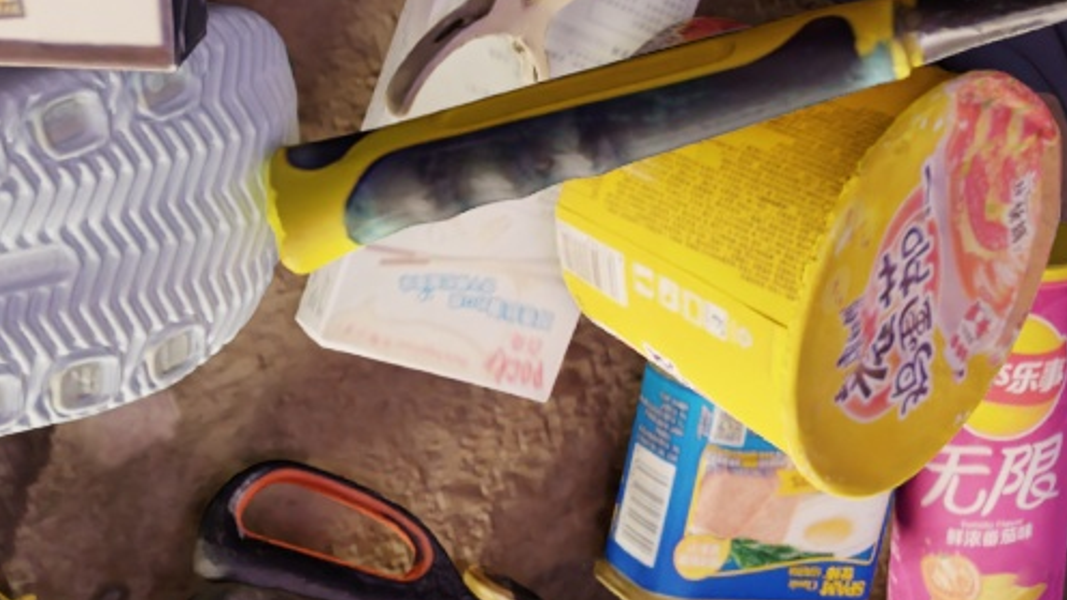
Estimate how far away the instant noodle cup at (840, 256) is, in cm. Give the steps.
Edge pixels: (554, 224), (1059, 224)
Physical size ≈ 15.9 cm
Size in pixels = 1059 - 554 = 505 px
Focal length ≈ 1970 px
Depth = focal length × physical size / size in pixels = 1970 × 15.9 / 505 = 62.0 cm
